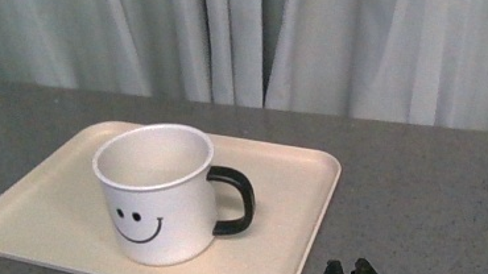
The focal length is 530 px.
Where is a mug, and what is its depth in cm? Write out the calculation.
Pixel: (154, 170)
Edges: (154, 125), (198, 253)
Size in the image = √((198 - 154)² + (253 - 125)²) = 135 px
Physical size ≈ 11.6 cm
Depth = focal length × physical size / size in the image = 530 × 11.6 / 135 = 45.5 cm
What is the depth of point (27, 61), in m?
0.746
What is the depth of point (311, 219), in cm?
48.8
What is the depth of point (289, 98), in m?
0.670
